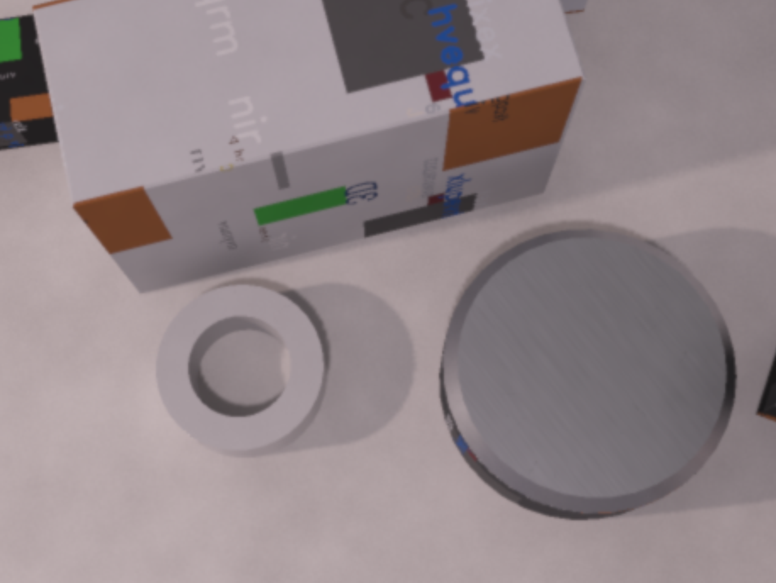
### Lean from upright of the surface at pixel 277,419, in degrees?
90°

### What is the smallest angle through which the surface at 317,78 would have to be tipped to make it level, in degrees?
0°

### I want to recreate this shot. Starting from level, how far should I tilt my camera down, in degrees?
75°

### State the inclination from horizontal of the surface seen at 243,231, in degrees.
90°

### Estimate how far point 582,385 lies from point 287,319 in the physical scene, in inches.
4 inches

